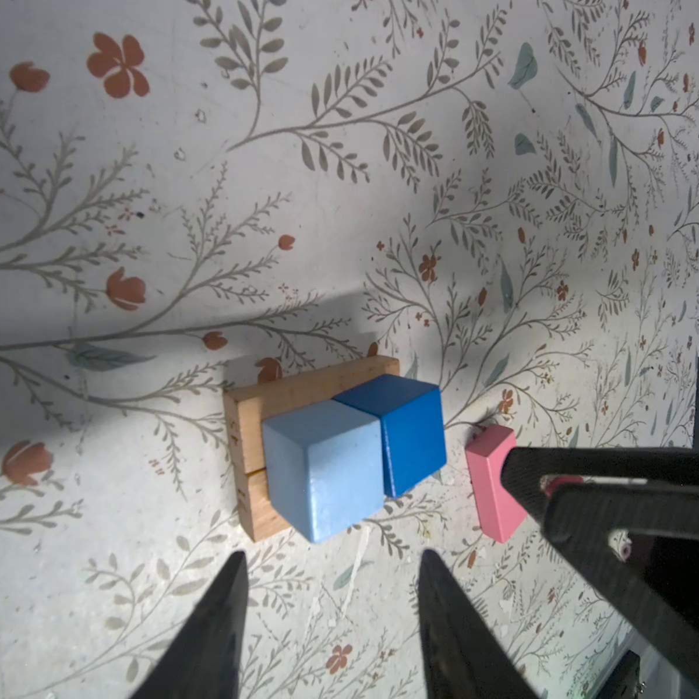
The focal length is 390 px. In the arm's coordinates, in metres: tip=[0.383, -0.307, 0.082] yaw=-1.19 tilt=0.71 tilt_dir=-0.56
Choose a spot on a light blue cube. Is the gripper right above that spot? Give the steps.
Light blue cube: at (321, 442)
Where the gripper would land: (240, 494)
Gap right in the picture ≈ 0.012 m
Gap up in the picture ≈ 0.024 m
Picture right, in the arm's axes = (cos(yaw), sin(yaw)) = (cos(-1.19), sin(-1.19)) = (0.372, -0.928)
Picture up, in the arm's axes = (-sin(yaw), cos(yaw)) = (0.928, 0.372)
Move = gap right · picture right + gap up · picture up = 0.012 · (0.372, -0.928) + 0.024 · (0.928, 0.372) = (0.027, -0.002) m
New position = tip + move = (0.383, -0.307) + (0.027, -0.002) = (0.410, -0.309) m
Distance to move = √(0.027² + (-0.002)²) = 0.027 m
Lined up (within 0.02 m)? 0.027 ≥ 0.02, so no
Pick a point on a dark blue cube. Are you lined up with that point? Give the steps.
Dark blue cube: at (403, 401)
Where the gripper would land: (240, 494)
Gap right in the picture ≈ 0.048 m
Gap up in the picture ≈ 0.031 m
Picture right, in the arm's axes = (cos(yaw), sin(yaw)) = (cos(-1.19), sin(-1.19)) = (0.372, -0.928)
Picture up, in the arm's axes = (-sin(yaw), cos(yaw)) = (0.928, 0.372)
Move = gap right · picture right + gap up · picture up = 0.048 · (0.372, -0.928) + 0.031 · (0.928, 0.372) = (0.047, -0.033) m
New position = tip + move = (0.383, -0.307) + (0.047, -0.033) = (0.430, -0.340) m
Distance to move = √(0.047² + (-0.033)²) = 0.057 m
Lined up (within 0.02 m)? 0.057 ≥ 0.02, so no
